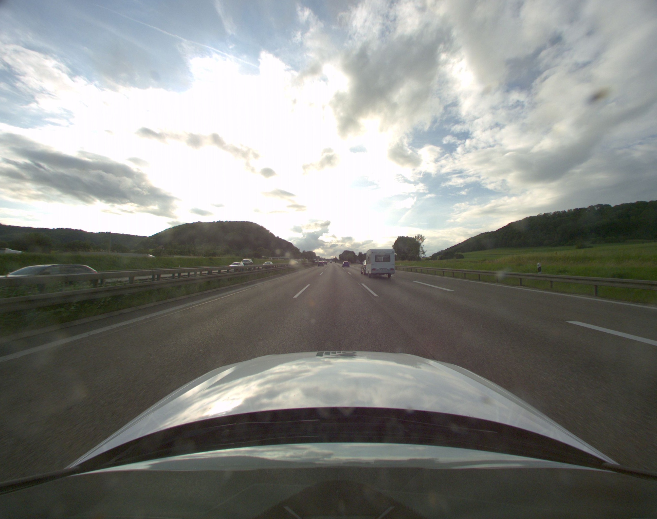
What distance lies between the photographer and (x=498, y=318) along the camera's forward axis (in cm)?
624

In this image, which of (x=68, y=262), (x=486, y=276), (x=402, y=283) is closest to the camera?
(x=402, y=283)

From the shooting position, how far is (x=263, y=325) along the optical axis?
5912 millimetres

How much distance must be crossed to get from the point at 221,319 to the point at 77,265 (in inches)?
1267

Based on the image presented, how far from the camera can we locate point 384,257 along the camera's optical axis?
19.6 m

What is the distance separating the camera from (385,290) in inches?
490

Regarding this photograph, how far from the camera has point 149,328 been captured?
5858 millimetres

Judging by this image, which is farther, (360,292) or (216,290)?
(216,290)

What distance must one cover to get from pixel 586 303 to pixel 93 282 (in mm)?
15842

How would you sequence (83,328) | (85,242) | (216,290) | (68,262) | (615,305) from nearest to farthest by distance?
(83,328), (615,305), (216,290), (68,262), (85,242)

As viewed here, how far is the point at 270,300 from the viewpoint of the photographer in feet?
31.9

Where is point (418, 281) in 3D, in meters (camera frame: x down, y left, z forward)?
(1.63, -6.05, 17.35)

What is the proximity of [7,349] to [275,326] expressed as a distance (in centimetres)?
477

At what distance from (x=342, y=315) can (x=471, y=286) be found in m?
10.1

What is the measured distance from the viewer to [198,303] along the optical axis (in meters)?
9.36

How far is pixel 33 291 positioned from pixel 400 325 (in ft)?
31.1

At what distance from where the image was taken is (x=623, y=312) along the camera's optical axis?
6737mm

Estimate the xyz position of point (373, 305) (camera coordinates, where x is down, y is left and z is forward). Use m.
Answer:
(1.57, -1.35, 8.21)

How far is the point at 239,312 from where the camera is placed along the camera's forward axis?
7479 millimetres

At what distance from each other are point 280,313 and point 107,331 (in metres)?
3.95

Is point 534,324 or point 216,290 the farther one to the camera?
point 216,290

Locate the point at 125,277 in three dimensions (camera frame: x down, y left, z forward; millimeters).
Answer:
(707, 7592, 8985)
